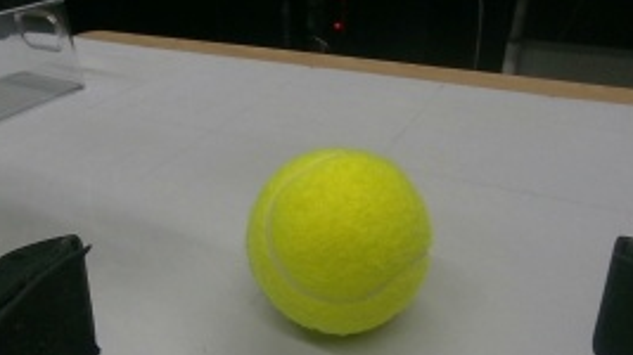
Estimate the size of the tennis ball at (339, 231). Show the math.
True size ≈ 6.2 cm
Edges: (339, 150), (339, 334)
Apparent size = 334 − 150 = 184 px
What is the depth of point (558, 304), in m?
0.21
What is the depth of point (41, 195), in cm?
29.2
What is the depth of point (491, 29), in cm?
144.8
